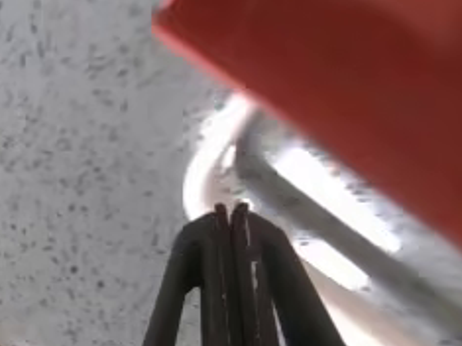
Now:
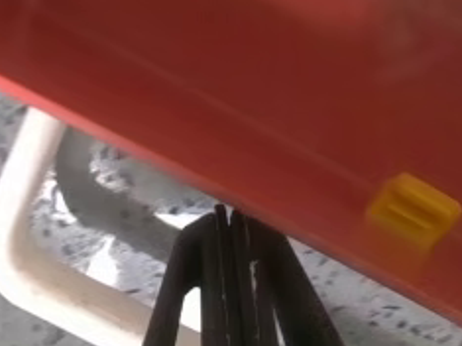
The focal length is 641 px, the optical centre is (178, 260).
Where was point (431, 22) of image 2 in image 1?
out of view
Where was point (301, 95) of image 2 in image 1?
out of view
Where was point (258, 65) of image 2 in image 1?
out of view
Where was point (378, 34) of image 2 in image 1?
out of view
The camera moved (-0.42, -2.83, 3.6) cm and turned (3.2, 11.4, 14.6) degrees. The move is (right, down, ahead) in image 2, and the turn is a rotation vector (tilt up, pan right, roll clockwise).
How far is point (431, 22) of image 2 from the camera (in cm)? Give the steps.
Match in image 1: out of view, so can't triangulate
Depth ≈ 14.7 cm
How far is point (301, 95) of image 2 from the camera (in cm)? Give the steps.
Match in image 1: out of view, so can't triangulate
Depth ≈ 15.4 cm
